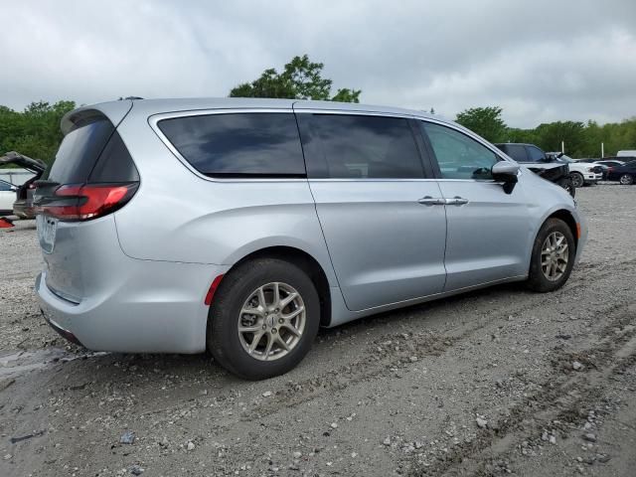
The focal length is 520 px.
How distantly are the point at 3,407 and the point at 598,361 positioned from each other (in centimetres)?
374

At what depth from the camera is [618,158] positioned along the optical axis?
4575 cm

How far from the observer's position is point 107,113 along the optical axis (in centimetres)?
307

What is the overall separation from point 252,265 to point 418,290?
1469 mm

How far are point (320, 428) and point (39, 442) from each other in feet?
4.84

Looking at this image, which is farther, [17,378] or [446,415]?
[17,378]

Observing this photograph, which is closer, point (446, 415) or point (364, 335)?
point (446, 415)

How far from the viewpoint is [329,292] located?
347 cm

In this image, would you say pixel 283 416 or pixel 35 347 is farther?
pixel 35 347

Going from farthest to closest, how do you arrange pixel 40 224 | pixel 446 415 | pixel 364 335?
pixel 364 335 → pixel 40 224 → pixel 446 415

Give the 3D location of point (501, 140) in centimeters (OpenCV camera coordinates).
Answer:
(1958, -1045, 5541)

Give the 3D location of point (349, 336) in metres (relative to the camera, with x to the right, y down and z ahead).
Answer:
(0.25, 0.77, 4.07)

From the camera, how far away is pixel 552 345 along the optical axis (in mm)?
3674

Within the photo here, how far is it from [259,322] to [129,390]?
0.97 meters

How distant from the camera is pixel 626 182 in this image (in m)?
29.4

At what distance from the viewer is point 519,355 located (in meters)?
3.54

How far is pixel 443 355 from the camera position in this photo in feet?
11.8

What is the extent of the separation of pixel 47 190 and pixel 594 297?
180 inches

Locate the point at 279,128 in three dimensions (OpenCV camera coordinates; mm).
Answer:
(-254, -729, 3443)

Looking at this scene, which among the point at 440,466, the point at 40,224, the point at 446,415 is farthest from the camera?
the point at 40,224

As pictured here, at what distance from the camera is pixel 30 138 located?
2258 inches

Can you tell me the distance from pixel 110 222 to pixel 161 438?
1.16 metres

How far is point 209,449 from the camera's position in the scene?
258 centimetres
